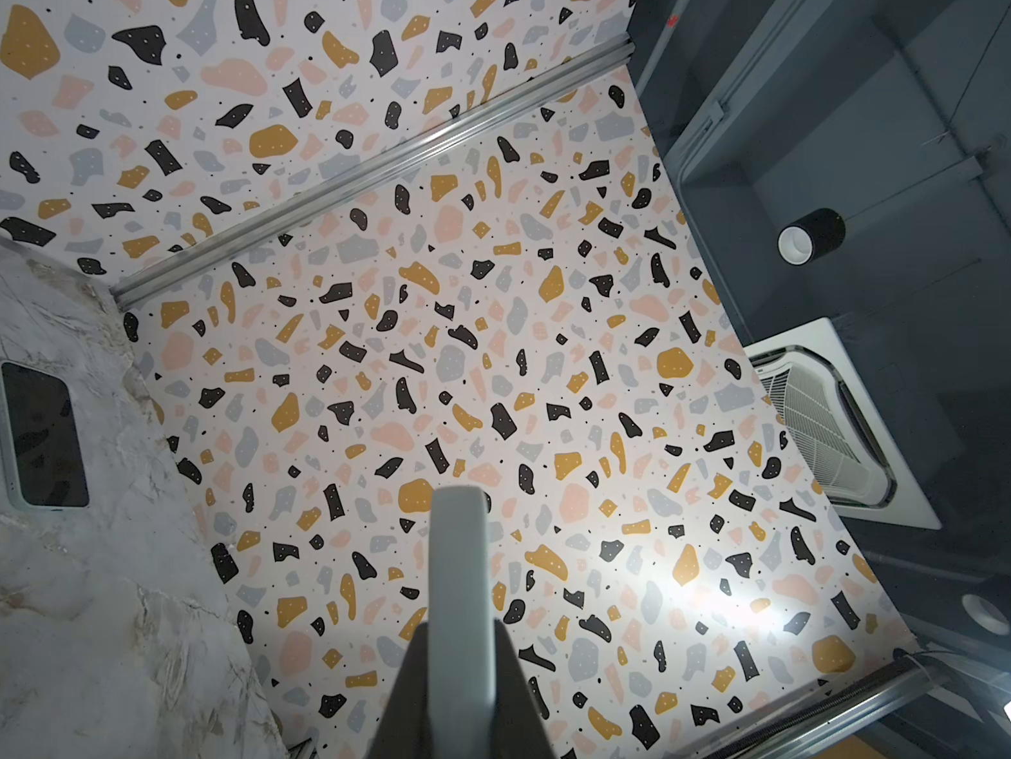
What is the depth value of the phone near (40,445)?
43.5 centimeters
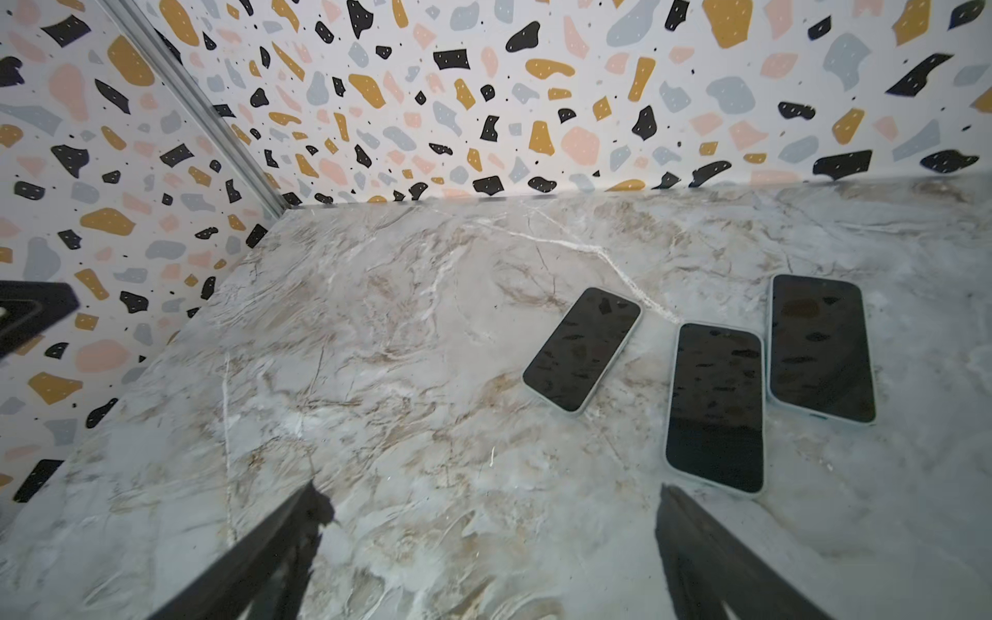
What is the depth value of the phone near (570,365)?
37.5 centimeters
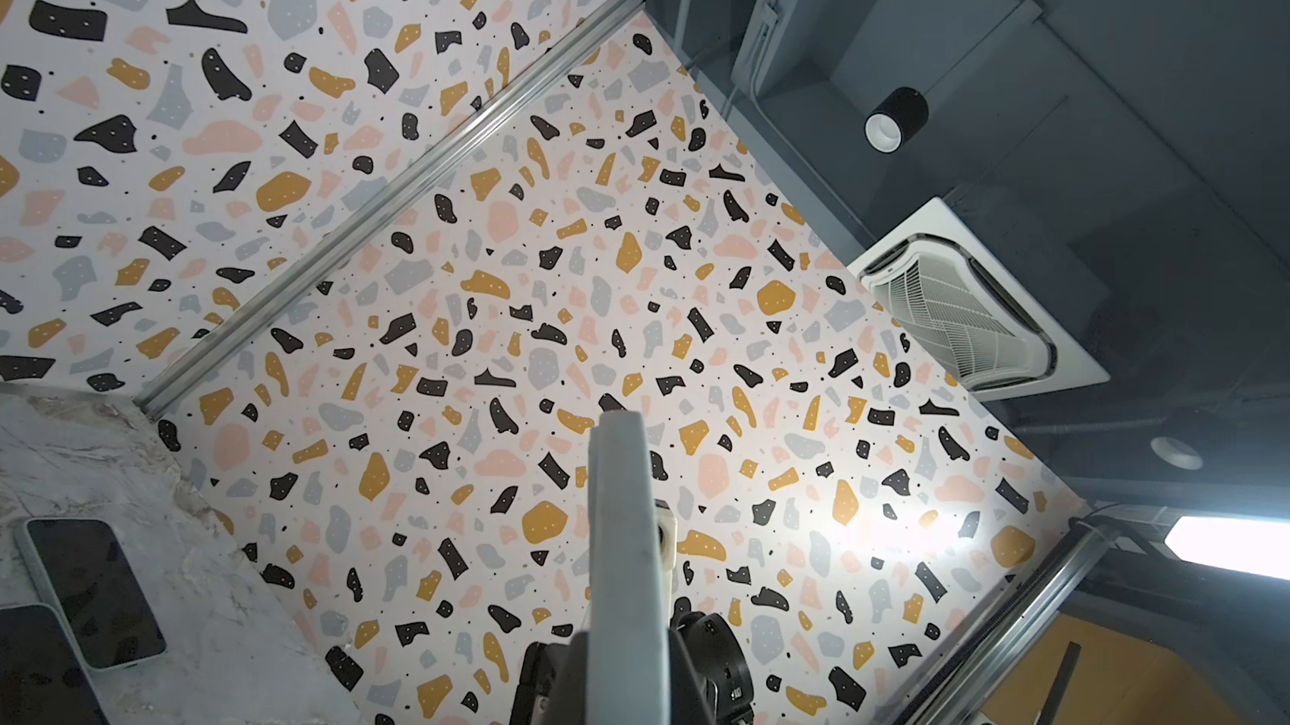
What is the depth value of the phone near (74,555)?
46.0 centimeters
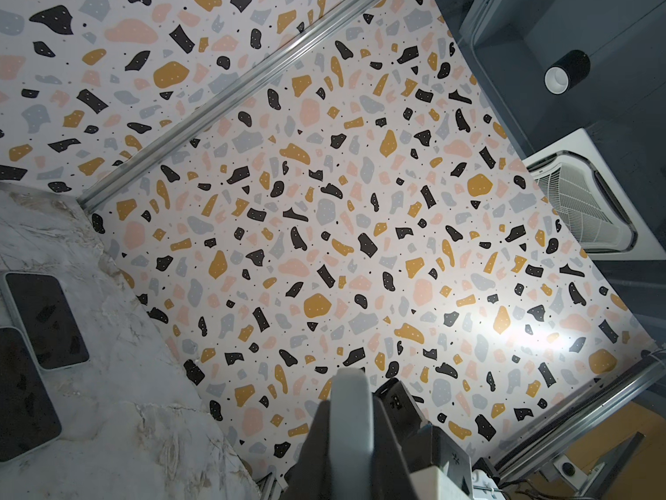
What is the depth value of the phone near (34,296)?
43.3 centimeters
